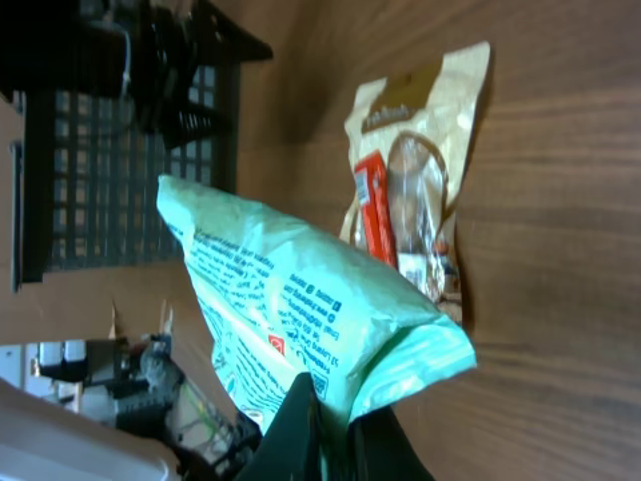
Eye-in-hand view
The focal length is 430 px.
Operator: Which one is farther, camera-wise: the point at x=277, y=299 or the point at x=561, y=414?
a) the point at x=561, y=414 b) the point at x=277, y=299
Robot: a
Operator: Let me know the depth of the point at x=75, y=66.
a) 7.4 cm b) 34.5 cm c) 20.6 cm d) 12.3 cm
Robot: b
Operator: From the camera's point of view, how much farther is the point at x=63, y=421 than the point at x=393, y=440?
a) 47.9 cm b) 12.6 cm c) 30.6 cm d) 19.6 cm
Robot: c
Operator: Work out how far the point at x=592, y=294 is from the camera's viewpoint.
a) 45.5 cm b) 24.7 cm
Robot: b
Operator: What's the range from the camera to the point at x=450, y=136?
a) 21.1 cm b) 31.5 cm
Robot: b
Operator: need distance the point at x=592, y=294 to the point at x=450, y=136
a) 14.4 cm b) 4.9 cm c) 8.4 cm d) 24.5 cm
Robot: a
